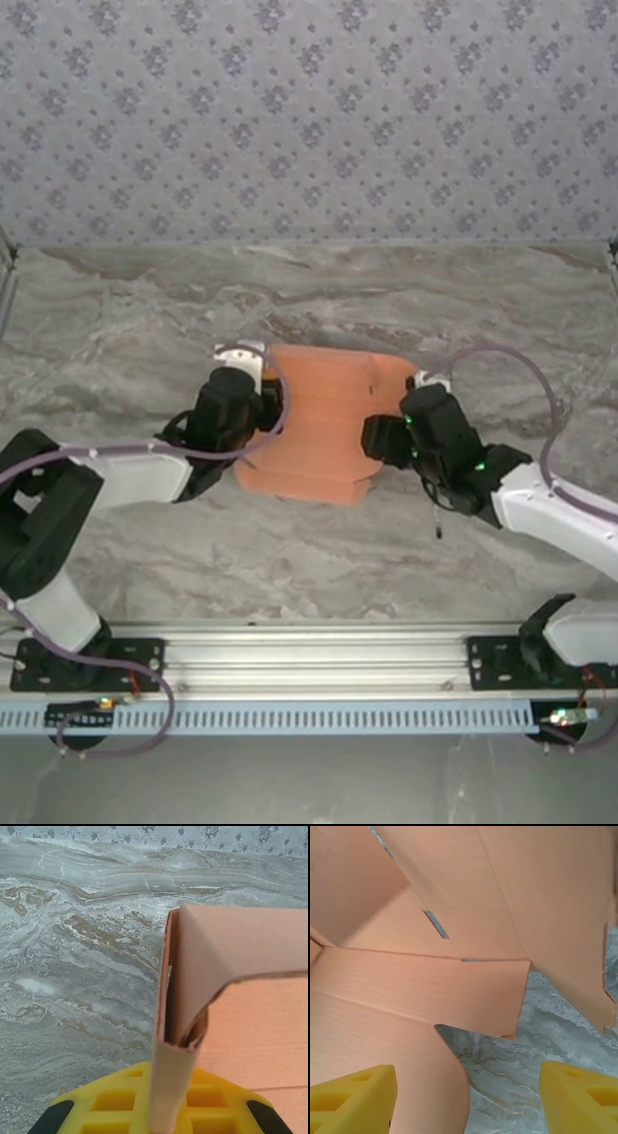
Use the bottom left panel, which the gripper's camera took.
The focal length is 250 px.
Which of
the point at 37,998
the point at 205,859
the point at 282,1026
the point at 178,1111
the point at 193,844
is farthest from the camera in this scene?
the point at 193,844

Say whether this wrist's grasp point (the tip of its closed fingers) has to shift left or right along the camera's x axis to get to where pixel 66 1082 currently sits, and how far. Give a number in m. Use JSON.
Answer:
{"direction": "left", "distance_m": 0.062}

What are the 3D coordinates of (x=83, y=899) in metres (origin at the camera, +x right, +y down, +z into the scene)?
(-0.082, -0.093, 0.289)

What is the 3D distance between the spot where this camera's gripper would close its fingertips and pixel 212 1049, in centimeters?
3.2

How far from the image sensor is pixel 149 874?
350 millimetres

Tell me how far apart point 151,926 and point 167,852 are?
18.2 cm

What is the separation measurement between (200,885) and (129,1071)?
0.33 m

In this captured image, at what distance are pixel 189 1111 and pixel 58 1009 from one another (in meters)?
0.17

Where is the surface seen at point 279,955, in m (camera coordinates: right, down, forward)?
(0.024, -0.005, 0.047)

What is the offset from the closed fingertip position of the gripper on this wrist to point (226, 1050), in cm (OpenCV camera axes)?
(3.2, -0.3, 2.3)

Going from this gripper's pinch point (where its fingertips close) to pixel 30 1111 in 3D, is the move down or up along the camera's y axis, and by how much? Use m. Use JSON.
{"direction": "down", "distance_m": 0.048}

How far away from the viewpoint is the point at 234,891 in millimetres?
368

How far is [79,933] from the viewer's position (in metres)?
0.26

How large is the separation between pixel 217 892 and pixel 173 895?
0.07 m

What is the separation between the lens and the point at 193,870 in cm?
38.0

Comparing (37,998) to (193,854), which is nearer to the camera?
(37,998)

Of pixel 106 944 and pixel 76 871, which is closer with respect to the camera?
pixel 106 944

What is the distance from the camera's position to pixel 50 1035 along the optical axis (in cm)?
18.9

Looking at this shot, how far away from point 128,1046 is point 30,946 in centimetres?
13.1

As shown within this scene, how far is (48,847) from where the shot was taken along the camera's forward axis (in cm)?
34.0

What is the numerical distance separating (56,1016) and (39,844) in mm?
265

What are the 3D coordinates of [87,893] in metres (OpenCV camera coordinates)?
(-0.078, -0.102, 0.297)

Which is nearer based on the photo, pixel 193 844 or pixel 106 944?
pixel 106 944

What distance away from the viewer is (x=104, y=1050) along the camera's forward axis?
19.1 cm

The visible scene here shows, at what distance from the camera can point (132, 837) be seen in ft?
1.34

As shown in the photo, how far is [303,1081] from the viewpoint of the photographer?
0.13 m

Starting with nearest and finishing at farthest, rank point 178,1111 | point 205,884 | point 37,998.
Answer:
point 178,1111 < point 37,998 < point 205,884
